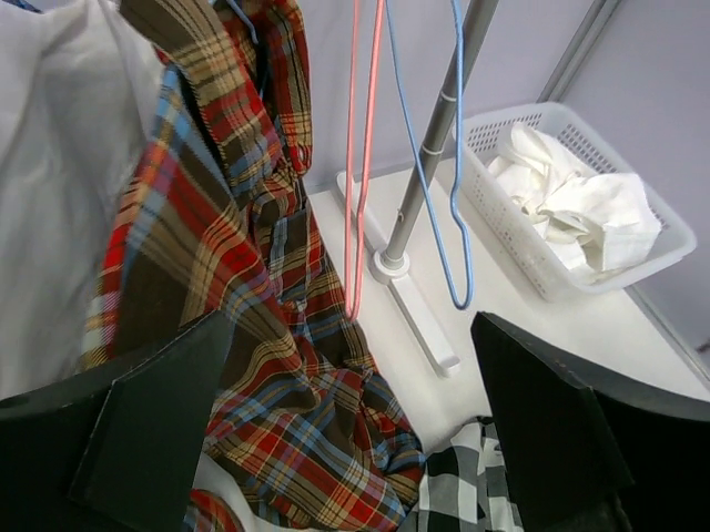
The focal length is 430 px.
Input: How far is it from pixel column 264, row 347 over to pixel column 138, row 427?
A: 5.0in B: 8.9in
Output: B: 8.9in
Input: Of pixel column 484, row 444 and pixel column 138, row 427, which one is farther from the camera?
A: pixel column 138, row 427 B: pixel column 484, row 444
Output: B: pixel column 484, row 444
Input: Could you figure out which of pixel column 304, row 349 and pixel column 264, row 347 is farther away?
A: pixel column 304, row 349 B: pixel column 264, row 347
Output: A: pixel column 304, row 349
